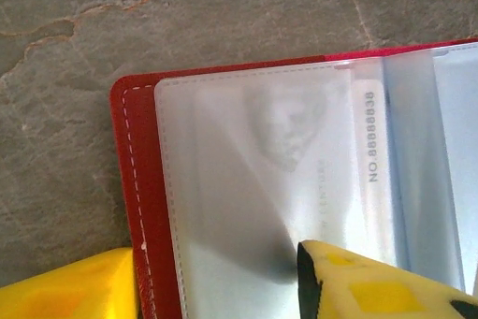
(1) Which side of the fingers is the red card holder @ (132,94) on, and how far over?
(A) right: 2 cm
(B) left: 2 cm
Solution: B
(2) Estimate how much forward motion is left before the fingertips draw even with the red card holder. A rough figure will do.
Solution: 1 cm
(3) by how far is the red card holder above or below the gripper axis in the wrist cam image
(A) up: 4 cm
(B) down: 4 cm
Solution: A
